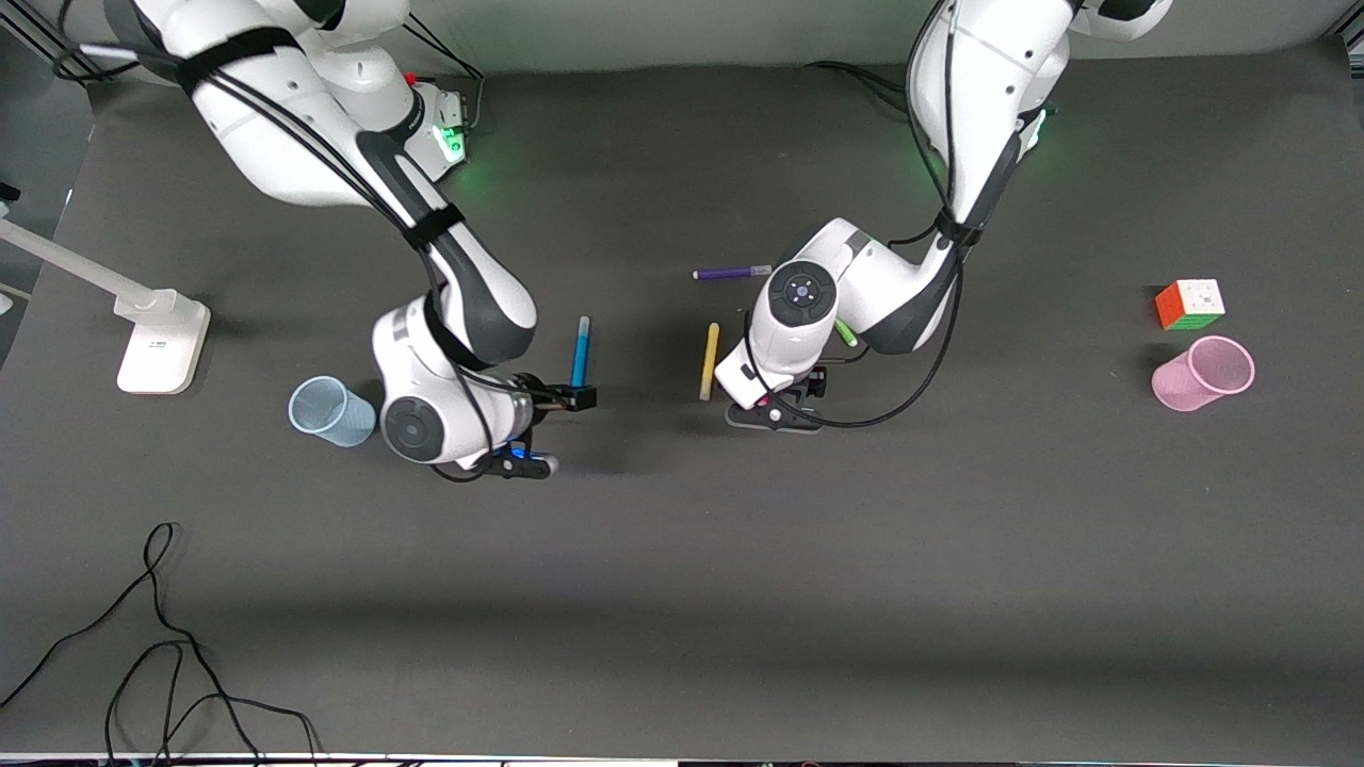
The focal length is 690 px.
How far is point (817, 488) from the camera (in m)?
1.050
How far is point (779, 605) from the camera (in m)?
0.992
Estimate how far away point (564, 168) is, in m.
1.266
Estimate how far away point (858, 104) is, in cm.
129.0
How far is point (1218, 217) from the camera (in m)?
1.175
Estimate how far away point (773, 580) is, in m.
1.005
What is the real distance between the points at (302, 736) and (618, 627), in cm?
45.5
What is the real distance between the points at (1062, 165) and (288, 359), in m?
1.376
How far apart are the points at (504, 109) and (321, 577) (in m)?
0.884
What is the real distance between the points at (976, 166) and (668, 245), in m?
0.626
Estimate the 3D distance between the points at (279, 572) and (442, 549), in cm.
24.2
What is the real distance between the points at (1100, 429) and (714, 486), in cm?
59.4
